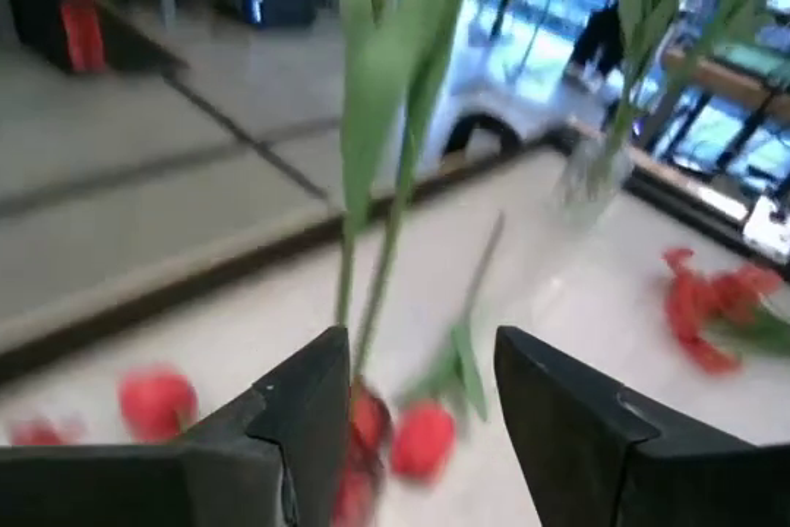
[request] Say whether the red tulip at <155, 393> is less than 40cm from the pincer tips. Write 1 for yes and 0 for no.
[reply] 1
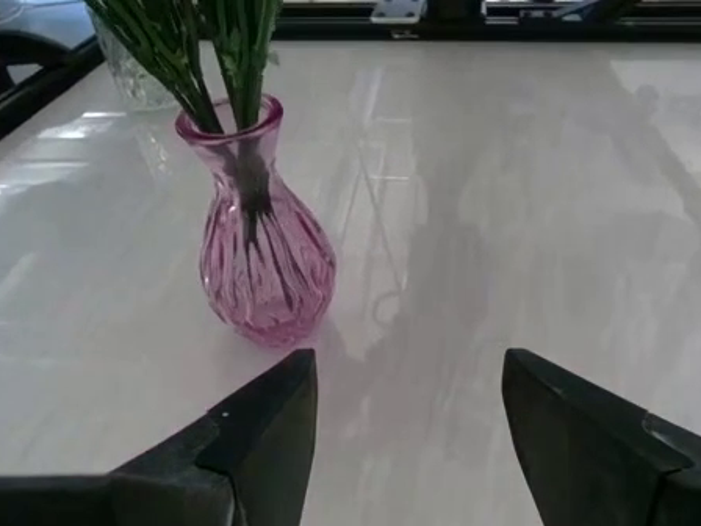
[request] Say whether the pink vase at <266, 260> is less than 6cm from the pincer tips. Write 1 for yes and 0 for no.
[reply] 0
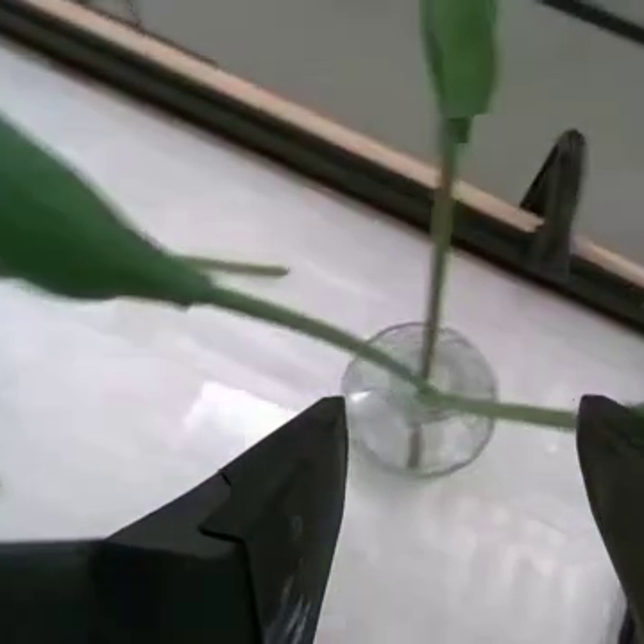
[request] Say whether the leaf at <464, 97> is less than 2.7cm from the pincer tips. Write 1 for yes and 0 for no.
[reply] 0
